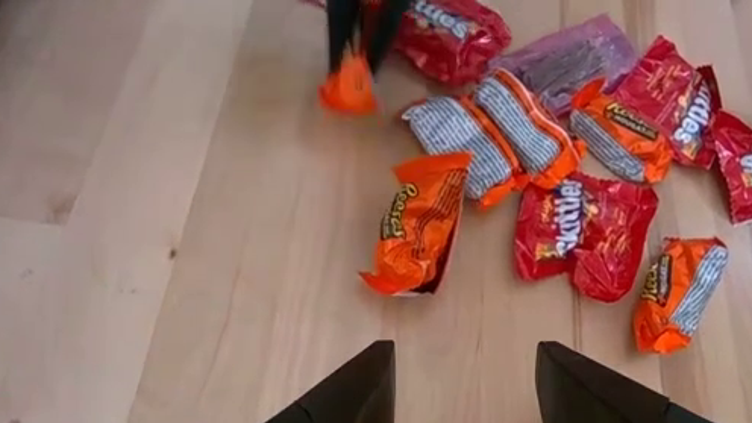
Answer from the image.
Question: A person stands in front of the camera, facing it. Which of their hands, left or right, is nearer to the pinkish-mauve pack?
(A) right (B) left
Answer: B

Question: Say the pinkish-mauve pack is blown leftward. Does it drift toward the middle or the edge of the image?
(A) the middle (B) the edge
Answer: A

